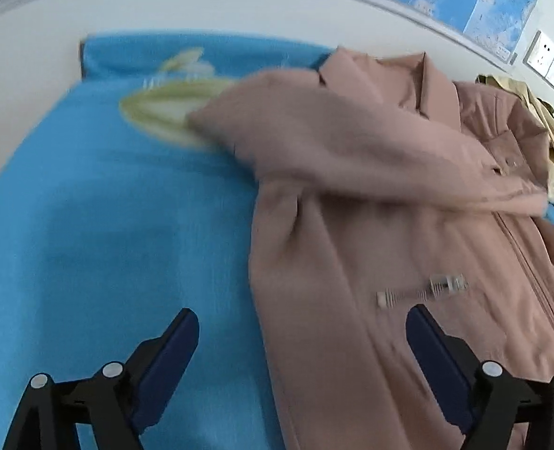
Question: How long would a straight line from the pink jacket near 395,200 to the bed near 88,237 be? Answer in inches.
Answer: 7.7 inches

Question: How long would a straight line from point 451,103 to point 339,226 be? Answer in inches.
Answer: 11.0 inches

Question: How long would a straight line from point 524,136 to point 486,118 be? Answer in inches.
Answer: 2.6 inches

Question: How long would a straight line from point 407,295 to point 94,104 be? Answer in inches.
Answer: 12.3 inches

Question: Along the viewing direction, how far away is the pink jacket near 395,200? Answer in inches.
Answer: 7.2 inches

Question: Tell me the distance from the viewpoint to the bed near 88,237. Answer in inches.
Answer: 5.6 inches

Question: Tell me by how much point 451,103 is farther from the camera than point 407,295. Answer in inches.
Answer: 6.2 inches

